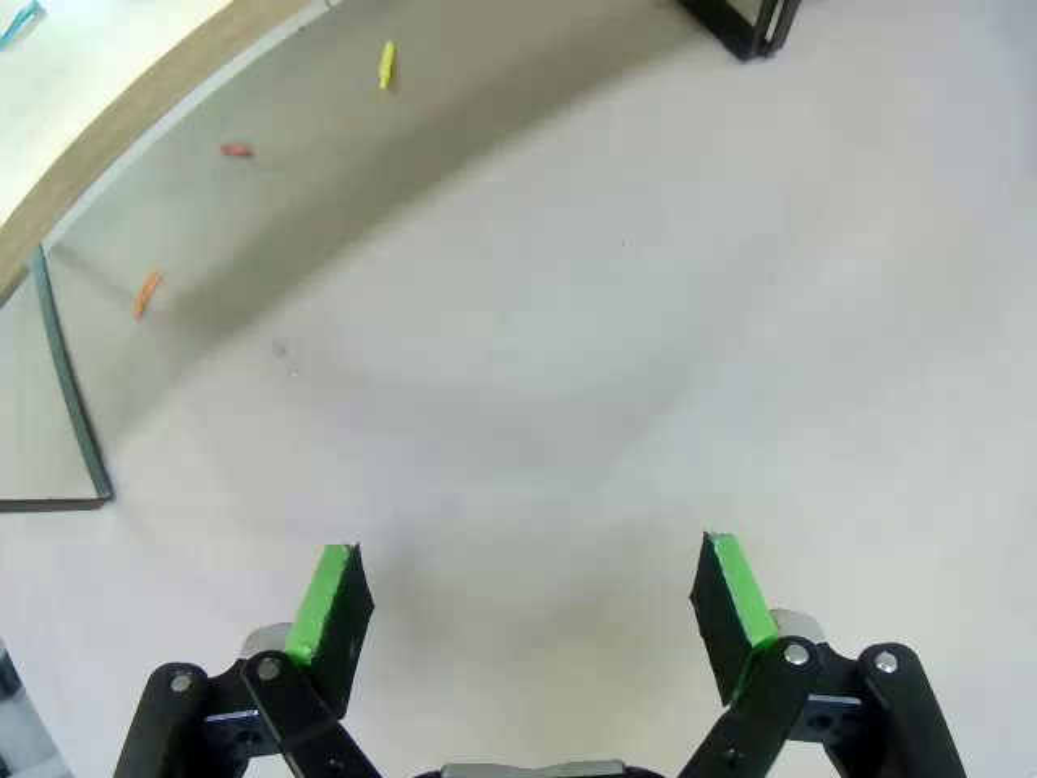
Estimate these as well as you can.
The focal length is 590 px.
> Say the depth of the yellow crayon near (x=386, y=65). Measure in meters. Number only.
0.260
